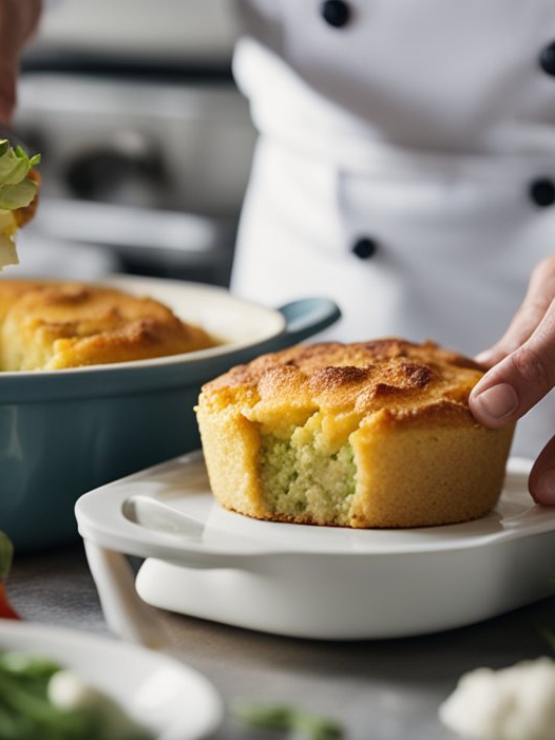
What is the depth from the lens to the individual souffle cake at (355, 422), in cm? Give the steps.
Opposite edges: (198, 432), (514, 432)
Actual span parallel to the image plane ≈ 11.9 cm
Span in pixels = 514 - 198 = 316 px
Focal length ≈ 2850 px
Depth = focal length · actual span / span in pixels = 2850 · 11.9 / 316 = 107.3 cm
